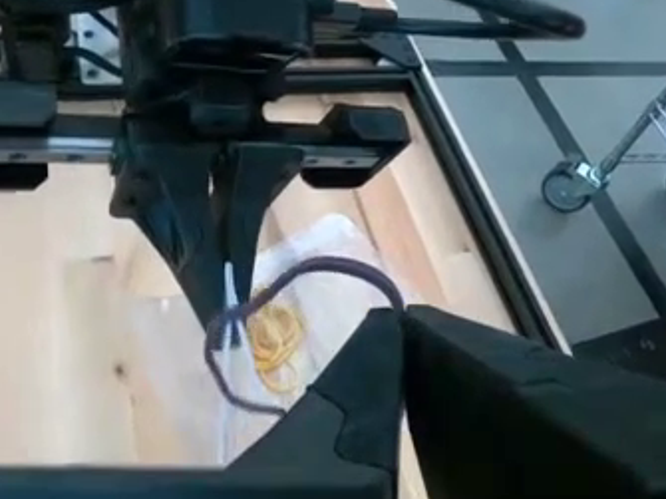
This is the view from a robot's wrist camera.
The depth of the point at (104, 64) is 22.3 inches.
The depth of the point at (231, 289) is 9.7 inches.
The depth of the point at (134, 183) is 9.8 inches.
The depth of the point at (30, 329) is 18.0 inches.
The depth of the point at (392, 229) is 23.0 inches.
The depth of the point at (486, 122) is 71.6 inches.
